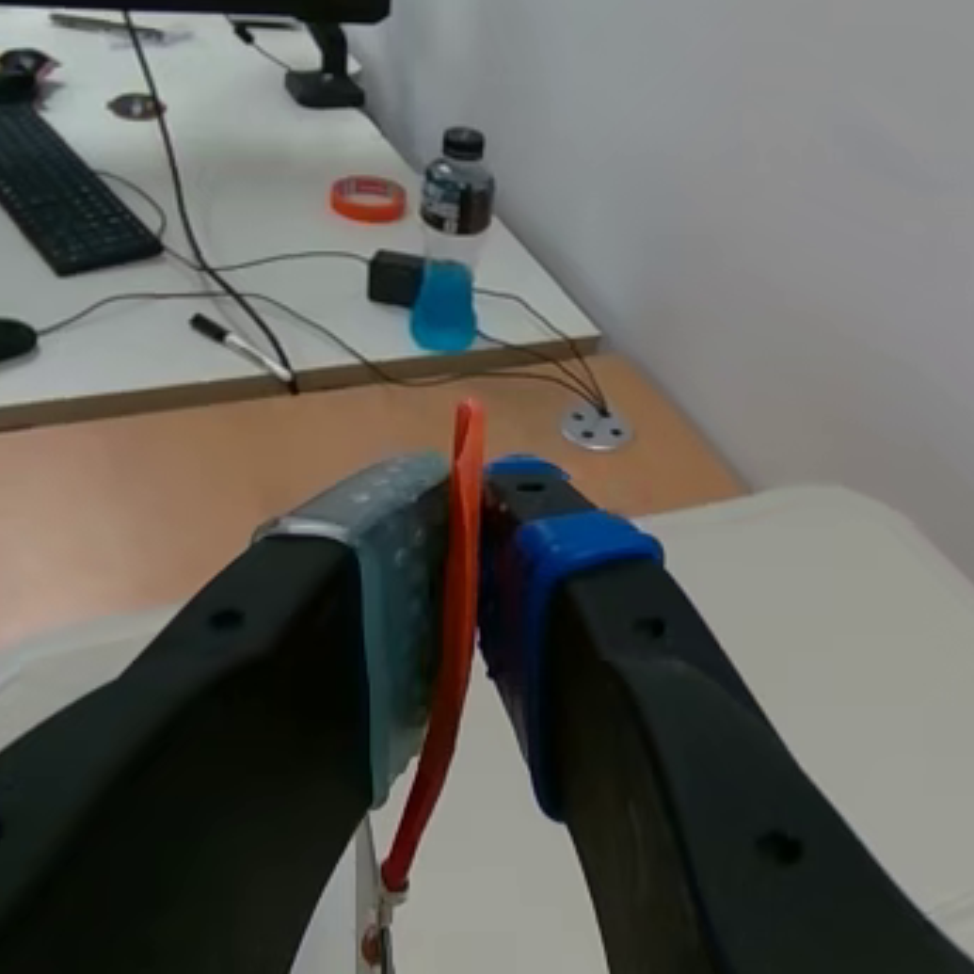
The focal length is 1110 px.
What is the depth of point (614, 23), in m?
1.097
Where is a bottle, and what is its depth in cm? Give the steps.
Pixel: (458, 182)
Endpoints: (437, 351), (468, 127)
Apparent span = √((468 − 437)² + (351 − 127)²) = 226 px
Real span ≈ 22.7 cm
Depth = focal length × real span / apparent span = 1110 × 22.7 / 226 = 111.5 cm
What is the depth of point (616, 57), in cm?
110.4
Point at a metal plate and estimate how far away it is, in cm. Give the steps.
Pixel: (597, 430)
Endpoints: (563, 429), (633, 429)
Apparent span = 633 − 563 = 70 px
Real span ≈ 7.0 cm
Depth = focal length × real span / apparent span = 1110 × 7.0 / 70 = 111.0 cm
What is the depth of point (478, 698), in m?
0.525
